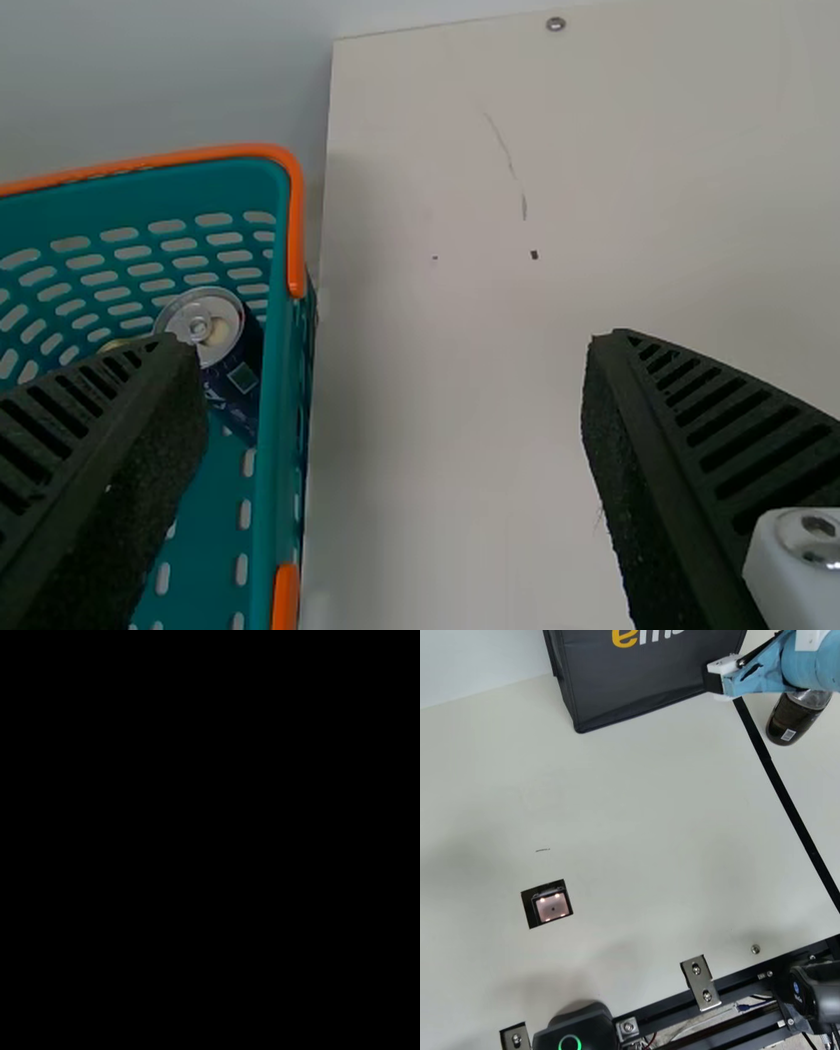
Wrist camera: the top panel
**Tell which is farther away: the can seen at (210, 327) or the basket seen at (283, 453).**
can

**What's the depth to pixel (748, 543) (centimeters)?**
7.4

**Next: pixel (533, 592) or pixel (716, 179), which is closer to the camera?**
pixel (533, 592)

**So how far is the basket seen at (283, 453) from pixel (488, 209) (centimeters)?**
19.7

**whats closer to the camera pixel (274, 378) or pixel (60, 497)**
pixel (60, 497)

**If you measured from the camera, would pixel (488, 209) or pixel (547, 534) be closer?**
pixel (547, 534)

**Work out how far the can seen at (210, 327) is from pixel (533, 592). (in centimeters)**
22.1

